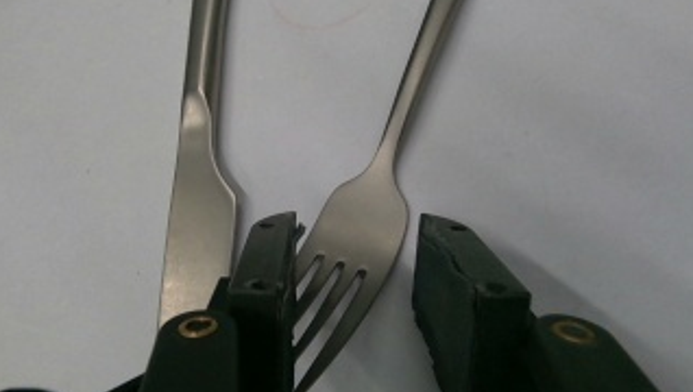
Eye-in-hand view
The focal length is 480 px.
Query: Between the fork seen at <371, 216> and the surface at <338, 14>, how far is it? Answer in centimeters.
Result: 6.7 cm
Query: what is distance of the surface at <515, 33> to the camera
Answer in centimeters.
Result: 13.2 cm
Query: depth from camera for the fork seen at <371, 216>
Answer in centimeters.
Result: 12.2 cm
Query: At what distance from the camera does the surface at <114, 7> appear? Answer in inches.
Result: 7.0 in
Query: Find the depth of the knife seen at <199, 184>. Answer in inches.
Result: 5.4 in
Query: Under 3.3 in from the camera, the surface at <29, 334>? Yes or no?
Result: No
